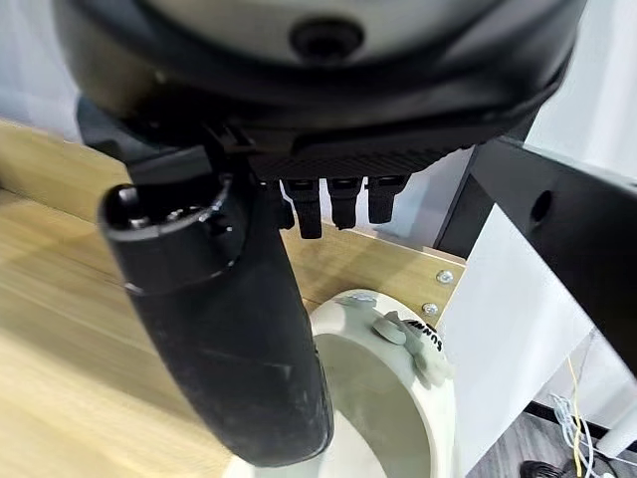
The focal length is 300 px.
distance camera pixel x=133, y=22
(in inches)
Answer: approx. 1.5 in
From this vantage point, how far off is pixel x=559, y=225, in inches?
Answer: approx. 3.3 in
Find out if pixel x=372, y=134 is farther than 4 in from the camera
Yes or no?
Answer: no
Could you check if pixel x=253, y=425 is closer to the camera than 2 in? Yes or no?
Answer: no
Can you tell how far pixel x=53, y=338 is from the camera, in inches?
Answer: approx. 9.9 in
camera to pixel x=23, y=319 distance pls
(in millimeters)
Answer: approx. 263 mm
